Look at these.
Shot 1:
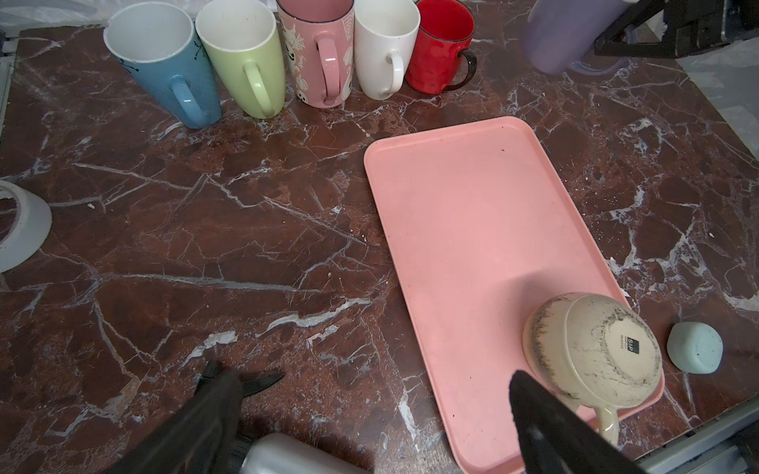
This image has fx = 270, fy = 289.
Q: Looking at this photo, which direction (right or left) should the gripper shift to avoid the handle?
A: Right
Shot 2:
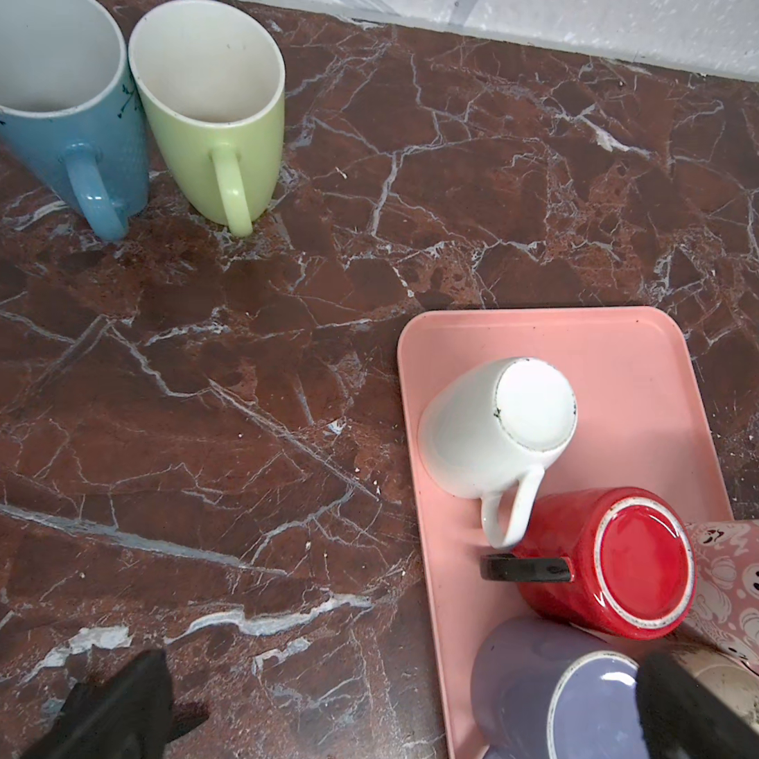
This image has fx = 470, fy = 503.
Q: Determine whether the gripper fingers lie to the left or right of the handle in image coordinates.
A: Right
